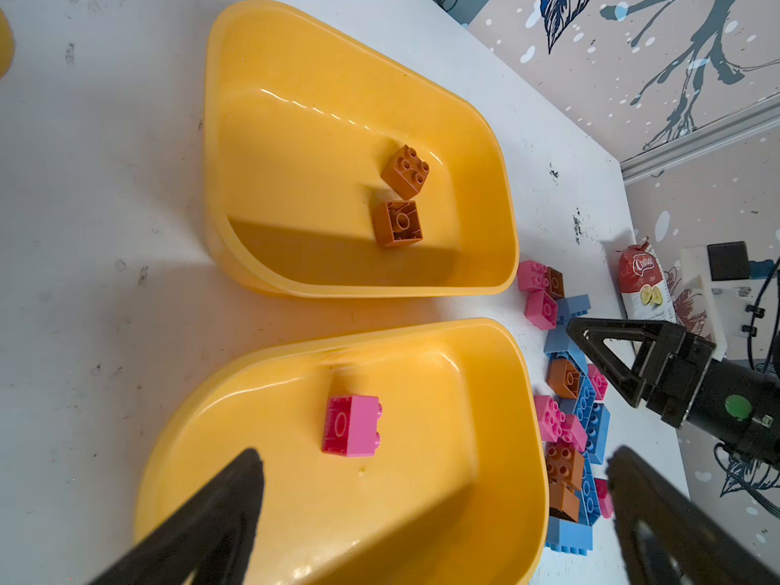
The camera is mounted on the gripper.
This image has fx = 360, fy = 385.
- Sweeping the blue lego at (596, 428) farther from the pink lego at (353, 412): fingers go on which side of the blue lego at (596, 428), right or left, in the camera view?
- left
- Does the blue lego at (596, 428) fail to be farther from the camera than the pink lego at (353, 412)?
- no
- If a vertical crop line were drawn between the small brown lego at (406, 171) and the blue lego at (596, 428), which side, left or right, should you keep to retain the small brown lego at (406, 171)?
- left
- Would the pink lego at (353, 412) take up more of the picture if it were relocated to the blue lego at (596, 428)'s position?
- no
